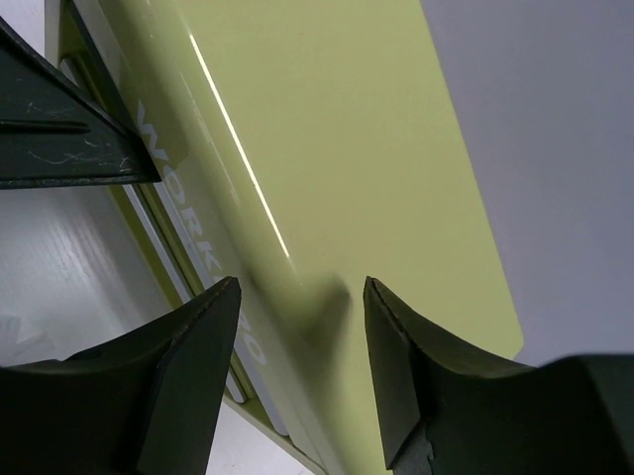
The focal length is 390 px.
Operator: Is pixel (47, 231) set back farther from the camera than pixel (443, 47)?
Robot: No
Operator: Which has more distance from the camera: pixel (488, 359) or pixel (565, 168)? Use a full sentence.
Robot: Of pixel (565, 168) and pixel (488, 359), the more distant from the viewpoint is pixel (565, 168).
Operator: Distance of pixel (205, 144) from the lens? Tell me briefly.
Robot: In this image, the depth of pixel (205, 144) is roughly 13.2cm.
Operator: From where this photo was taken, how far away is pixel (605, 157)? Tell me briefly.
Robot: The depth of pixel (605, 157) is 33.0cm.
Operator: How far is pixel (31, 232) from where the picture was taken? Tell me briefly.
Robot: By my estimate, pixel (31, 232) is 26.4cm from the camera.
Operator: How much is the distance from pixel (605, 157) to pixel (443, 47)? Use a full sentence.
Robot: In the real scene, pixel (605, 157) and pixel (443, 47) are separated by 18.5cm, point to point.
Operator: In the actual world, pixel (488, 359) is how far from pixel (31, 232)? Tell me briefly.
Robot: As the crow flies, pixel (488, 359) to pixel (31, 232) is 30.0cm.
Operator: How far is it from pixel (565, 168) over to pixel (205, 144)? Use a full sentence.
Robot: The actual distance between pixel (565, 168) and pixel (205, 144) is close to 35.3cm.
